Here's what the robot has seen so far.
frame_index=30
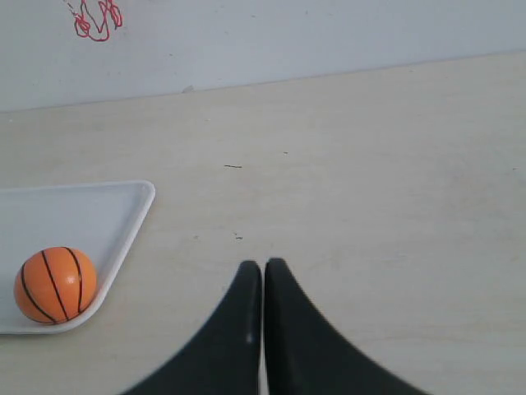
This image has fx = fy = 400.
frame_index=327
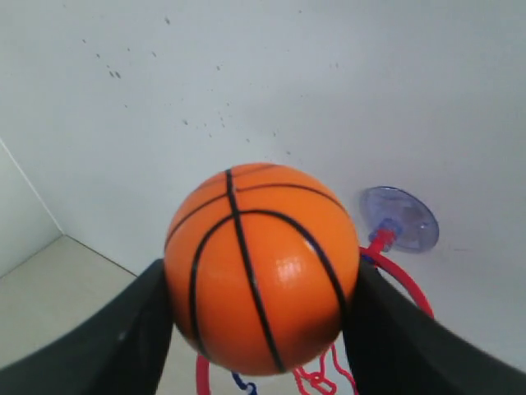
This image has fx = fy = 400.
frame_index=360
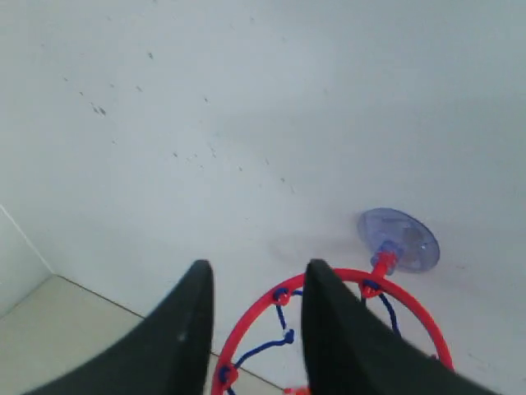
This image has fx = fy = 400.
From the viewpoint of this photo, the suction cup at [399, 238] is 20.0 cm away.
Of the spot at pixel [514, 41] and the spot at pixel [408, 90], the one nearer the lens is the spot at pixel [514, 41].
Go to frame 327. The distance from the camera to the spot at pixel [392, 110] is 17.1 cm.
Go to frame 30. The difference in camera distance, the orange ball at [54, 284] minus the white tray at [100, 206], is -14.4 cm.
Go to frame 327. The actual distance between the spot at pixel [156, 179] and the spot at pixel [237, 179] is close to 27.5 cm.
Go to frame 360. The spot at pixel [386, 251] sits 20.1 cm from the camera.
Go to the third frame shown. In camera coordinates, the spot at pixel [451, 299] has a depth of 20.8 cm.
